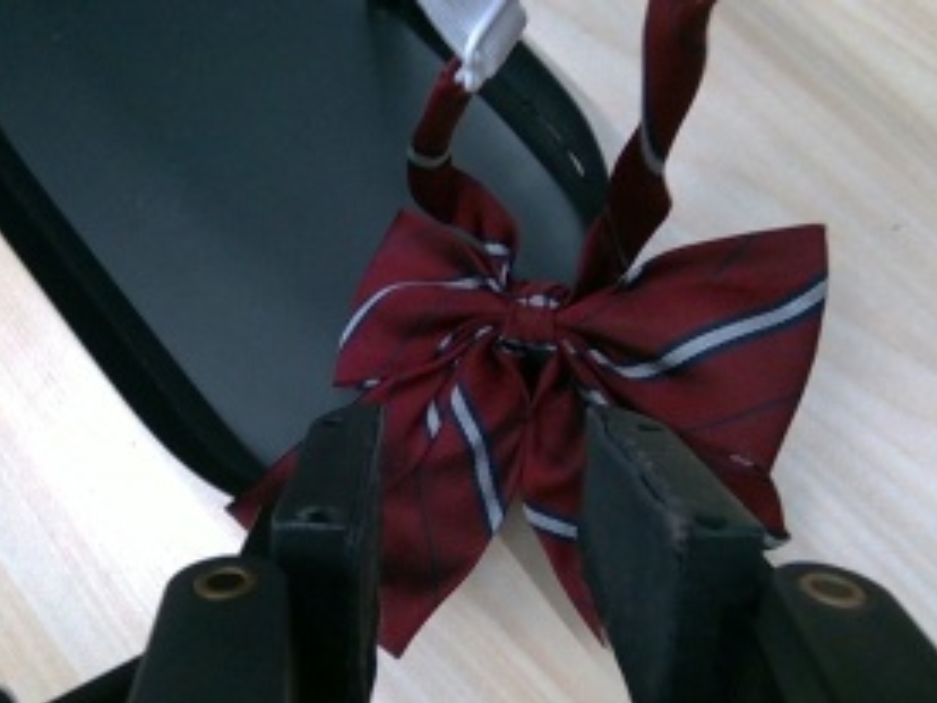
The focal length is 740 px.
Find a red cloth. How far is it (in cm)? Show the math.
Position in the image: (483, 351)
Edges: (341, 362), (823, 280)
Size in the image = √((823 − 341)² + (362 − 280)²) = 489 px
Actual size ≈ 12.8 cm
Distance from the camera = focal length × actual size ÷ size in the image = 740 × 12.8 ÷ 489 = 19.4 cm
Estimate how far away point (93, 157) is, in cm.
26.0
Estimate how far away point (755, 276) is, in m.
0.167
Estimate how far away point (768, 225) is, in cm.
22.2
